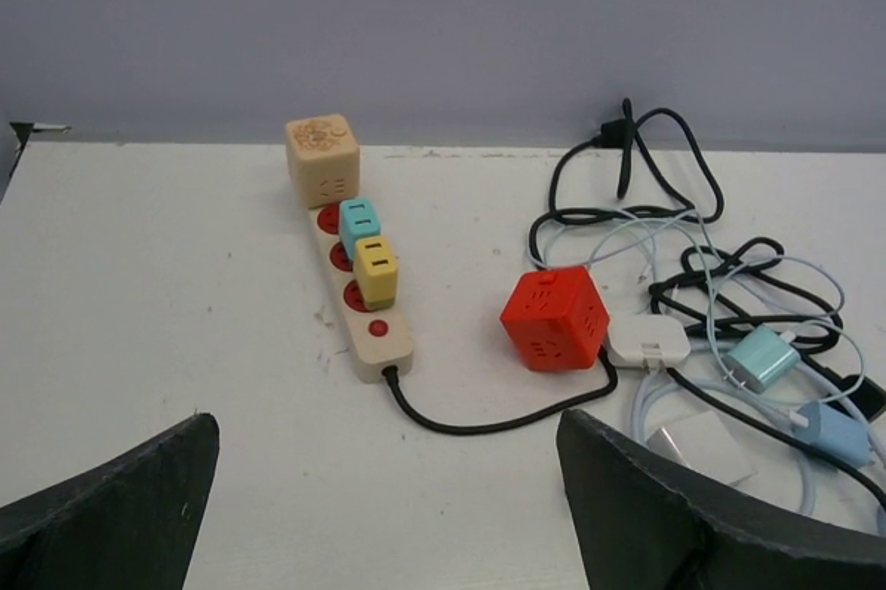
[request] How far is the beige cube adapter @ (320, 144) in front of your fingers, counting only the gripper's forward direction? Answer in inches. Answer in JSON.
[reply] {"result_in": 14.1}
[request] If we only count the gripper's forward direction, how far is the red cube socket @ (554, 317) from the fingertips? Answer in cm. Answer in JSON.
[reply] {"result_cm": 20.4}
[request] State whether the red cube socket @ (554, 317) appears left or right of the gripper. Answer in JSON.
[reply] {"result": "right"}
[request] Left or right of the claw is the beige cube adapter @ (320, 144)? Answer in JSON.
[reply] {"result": "left"}
